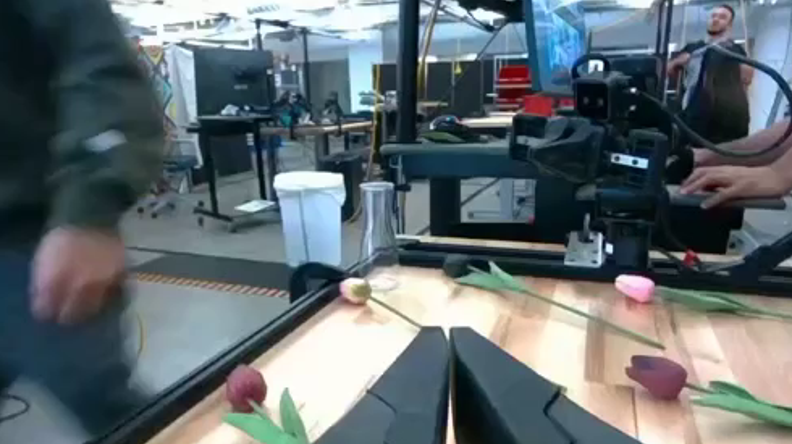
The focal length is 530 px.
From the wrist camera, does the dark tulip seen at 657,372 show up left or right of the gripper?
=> right
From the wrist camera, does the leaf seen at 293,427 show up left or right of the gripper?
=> left
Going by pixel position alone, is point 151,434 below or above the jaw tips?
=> below
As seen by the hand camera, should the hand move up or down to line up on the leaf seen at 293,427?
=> down
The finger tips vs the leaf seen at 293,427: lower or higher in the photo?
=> higher
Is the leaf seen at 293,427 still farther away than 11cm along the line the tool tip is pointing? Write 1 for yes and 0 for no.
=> 1
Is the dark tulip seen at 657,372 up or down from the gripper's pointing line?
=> down
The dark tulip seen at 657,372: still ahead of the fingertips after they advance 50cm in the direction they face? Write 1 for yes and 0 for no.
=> 0
